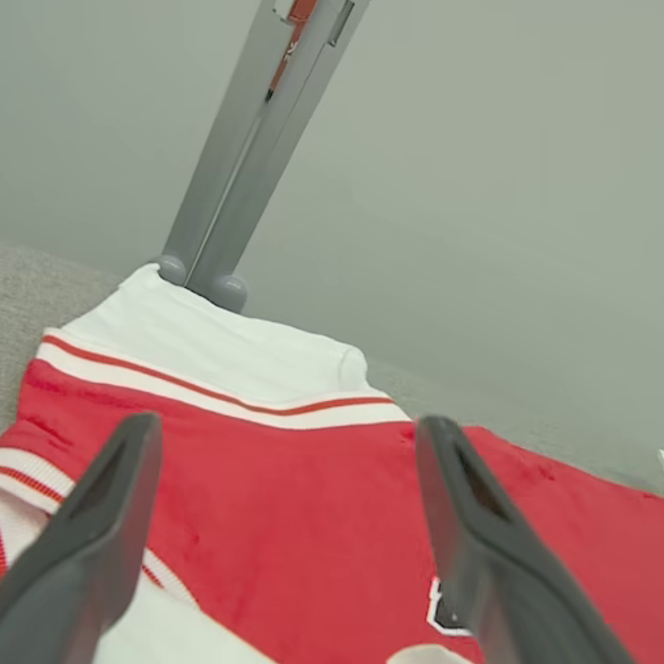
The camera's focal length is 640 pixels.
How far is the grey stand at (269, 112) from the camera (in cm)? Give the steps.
True span ≈ 7.2 cm
Endpoints: (225, 94), (304, 128)
Apparent span = sqrt((304 - 225)^2 + (128 - 94)^2) = 86 px
Depth = focal length * true span / apparent span = 640 * 7.2 / 86 = 53.6 cm
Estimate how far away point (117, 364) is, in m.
0.224
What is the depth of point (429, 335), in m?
0.717
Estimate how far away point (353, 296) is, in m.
0.670
